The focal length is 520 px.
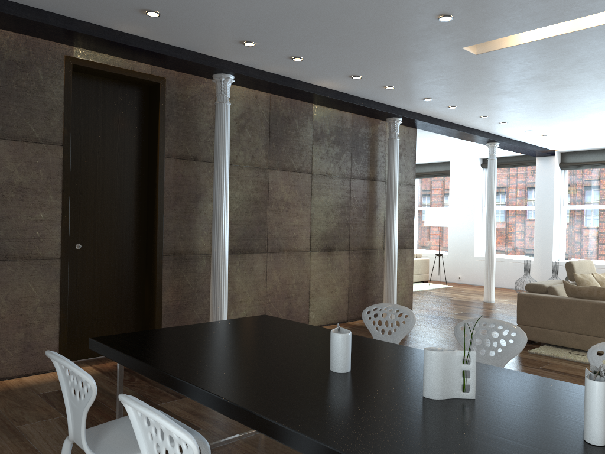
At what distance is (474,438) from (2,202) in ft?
13.7

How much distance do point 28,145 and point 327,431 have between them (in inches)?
156

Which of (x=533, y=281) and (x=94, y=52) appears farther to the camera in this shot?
(x=533, y=281)

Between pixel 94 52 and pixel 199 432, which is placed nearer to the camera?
pixel 199 432

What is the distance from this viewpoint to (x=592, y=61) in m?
5.09

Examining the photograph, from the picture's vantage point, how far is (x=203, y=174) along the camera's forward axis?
565 centimetres

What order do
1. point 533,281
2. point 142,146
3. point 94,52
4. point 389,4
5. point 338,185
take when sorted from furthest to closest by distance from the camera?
point 533,281, point 338,185, point 142,146, point 94,52, point 389,4

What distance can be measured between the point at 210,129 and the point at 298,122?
1.32 metres

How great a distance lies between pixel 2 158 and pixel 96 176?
901mm

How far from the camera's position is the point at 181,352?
8.24 ft

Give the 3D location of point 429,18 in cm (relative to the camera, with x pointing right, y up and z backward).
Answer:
(100, 164, -413)

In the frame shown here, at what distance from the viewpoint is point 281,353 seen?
2.53 m

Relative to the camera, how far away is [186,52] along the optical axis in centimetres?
500

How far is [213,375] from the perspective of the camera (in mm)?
2145

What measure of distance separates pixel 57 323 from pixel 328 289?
3460 millimetres

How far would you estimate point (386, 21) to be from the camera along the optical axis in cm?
421

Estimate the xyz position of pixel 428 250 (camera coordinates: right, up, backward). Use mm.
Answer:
(3279, -622, -13620)

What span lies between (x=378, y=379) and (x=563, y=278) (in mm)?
10115

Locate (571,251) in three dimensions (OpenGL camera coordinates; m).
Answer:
(5.67, -0.52, -11.07)

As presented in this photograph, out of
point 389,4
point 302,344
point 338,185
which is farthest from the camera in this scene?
point 338,185

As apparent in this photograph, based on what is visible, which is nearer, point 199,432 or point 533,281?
point 199,432

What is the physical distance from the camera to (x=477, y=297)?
1022 centimetres

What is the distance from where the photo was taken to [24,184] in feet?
14.6
